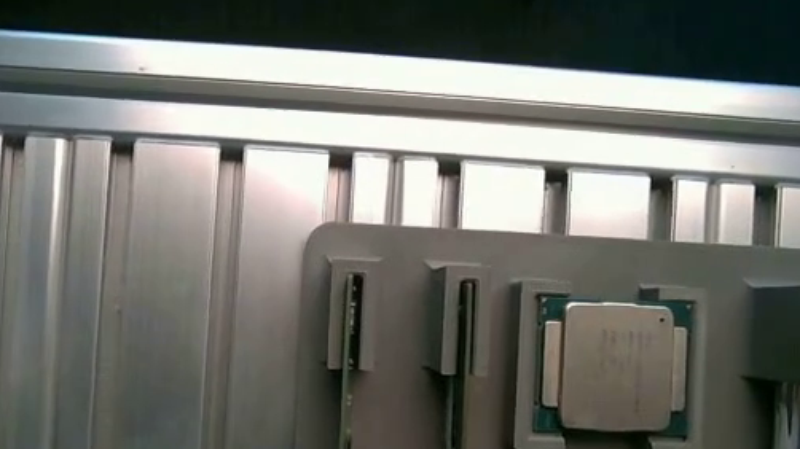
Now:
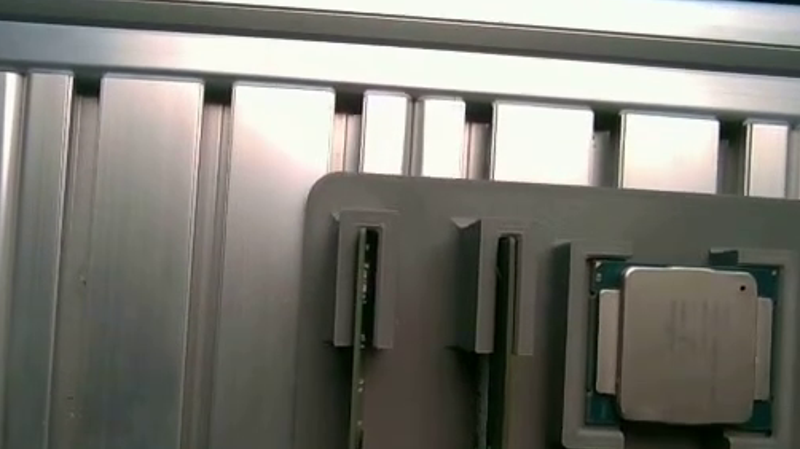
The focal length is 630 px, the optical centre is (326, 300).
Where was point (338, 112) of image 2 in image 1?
[332, 168]
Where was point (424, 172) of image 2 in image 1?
[403, 220]
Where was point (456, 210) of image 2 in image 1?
[429, 254]
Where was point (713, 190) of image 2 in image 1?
[644, 235]
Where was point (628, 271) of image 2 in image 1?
[568, 306]
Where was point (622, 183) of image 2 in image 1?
[568, 230]
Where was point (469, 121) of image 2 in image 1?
[442, 175]
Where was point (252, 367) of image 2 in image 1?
[260, 382]
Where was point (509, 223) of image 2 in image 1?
[468, 269]
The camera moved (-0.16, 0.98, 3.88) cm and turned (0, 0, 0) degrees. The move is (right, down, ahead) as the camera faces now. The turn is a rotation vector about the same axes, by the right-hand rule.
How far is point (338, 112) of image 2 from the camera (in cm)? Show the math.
Match in image 1: (332, 168)
Lens distortion: small
Without the rotation = (332, 168) rotated by (0, 0, 0) degrees = (332, 168)
Shift in y = 168 - 112 = 56 px
Pixels from centre = 168 - 300 = -132 px
Depth = (focal length * move down - pixels from centre * move ahead) / shift = (630 * 0.98 - (-132) * 3.88) / 56 = (617.4 - (-512.16)) / 56 = 1129.56 / 56 = 20.2 cm
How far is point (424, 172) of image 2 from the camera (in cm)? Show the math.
Match in image 1: (403, 220)
Lens distortion: small
Without the rotation = (403, 220) rotated by (0, 0, 0) degrees = (403, 220)
Shift in y = 220 - 172 = 48 px
Pixels from centre = 220 - 300 = -80 px
Depth = (focal length * move down - pixels from centre * move ahead) / shift = (630 * 0.98 - (-80) * 3.88) / 48 = (617.4 - (-310.4)) / 48 = 927.8 / 48 = 19.3 cm
